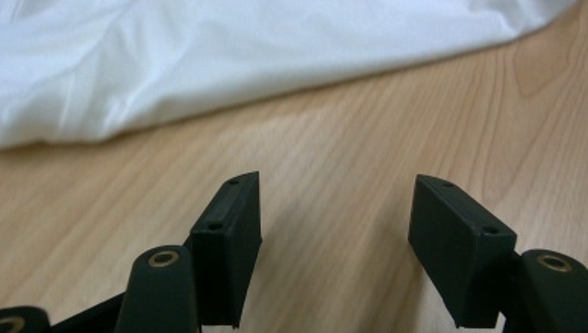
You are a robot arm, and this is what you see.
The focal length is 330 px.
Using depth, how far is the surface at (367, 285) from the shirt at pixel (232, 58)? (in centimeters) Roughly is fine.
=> 11
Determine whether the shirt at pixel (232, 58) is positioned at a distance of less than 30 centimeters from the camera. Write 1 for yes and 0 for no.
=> 1
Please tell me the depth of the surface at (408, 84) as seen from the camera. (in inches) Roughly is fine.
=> 6
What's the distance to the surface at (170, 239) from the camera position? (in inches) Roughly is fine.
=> 5
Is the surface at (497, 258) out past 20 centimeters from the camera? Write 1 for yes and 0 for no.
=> 0
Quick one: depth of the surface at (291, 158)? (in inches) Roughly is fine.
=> 5
